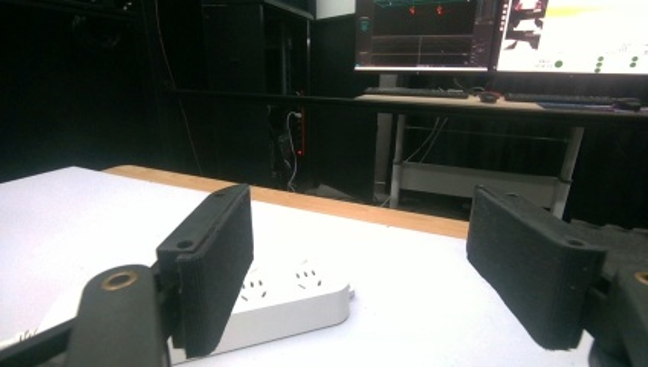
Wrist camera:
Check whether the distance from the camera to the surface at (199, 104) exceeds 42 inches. Yes
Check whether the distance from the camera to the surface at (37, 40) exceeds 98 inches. No
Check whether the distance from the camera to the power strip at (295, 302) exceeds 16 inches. No
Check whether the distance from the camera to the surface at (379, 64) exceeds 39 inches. Yes
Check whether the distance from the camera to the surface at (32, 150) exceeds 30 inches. Yes
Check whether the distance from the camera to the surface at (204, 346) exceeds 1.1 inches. Yes
